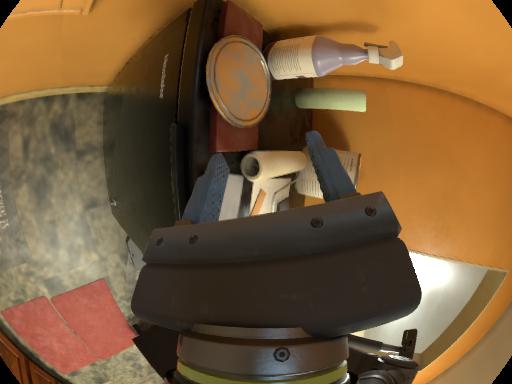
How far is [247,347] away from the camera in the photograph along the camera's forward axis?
3.2cm

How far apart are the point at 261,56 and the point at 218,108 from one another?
0.518 feet

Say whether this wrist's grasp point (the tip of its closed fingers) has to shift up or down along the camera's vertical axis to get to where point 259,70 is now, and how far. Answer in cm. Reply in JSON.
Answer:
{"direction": "up", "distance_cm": 18.6}

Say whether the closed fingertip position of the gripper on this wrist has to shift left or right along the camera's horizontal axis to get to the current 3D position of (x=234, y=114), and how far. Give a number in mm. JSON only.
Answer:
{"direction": "left", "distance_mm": 40}

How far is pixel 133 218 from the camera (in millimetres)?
499

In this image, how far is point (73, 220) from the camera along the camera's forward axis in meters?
0.60

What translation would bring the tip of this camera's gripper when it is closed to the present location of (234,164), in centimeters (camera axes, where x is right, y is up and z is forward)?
(-4.5, 1.5, 16.7)

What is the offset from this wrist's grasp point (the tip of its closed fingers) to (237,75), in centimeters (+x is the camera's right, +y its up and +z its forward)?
(-3.6, 14.6, 9.2)

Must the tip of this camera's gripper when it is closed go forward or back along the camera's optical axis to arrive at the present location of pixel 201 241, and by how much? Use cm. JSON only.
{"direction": "back", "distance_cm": 8.0}

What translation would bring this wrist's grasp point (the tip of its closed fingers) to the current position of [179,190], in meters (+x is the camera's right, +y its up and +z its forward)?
(-0.123, -0.031, 0.109)

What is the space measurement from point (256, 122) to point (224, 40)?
0.15 m

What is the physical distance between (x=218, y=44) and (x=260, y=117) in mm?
153

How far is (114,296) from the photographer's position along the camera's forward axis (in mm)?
807

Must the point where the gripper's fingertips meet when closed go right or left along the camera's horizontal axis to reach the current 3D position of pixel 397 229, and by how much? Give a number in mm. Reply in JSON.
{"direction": "right", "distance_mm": 40}

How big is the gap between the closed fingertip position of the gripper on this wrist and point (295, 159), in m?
0.28

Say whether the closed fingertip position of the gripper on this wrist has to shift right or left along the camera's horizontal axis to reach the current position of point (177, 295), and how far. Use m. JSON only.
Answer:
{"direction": "left", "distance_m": 0.036}

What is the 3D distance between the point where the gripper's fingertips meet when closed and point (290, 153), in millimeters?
273

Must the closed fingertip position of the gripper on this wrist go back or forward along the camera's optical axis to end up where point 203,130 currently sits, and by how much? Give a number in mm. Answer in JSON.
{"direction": "forward", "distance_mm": 94}

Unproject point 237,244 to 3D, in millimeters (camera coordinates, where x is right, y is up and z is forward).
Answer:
(-7, -19, 65)

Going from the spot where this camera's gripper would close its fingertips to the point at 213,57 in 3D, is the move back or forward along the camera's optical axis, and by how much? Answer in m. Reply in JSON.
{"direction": "forward", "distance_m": 0.046}
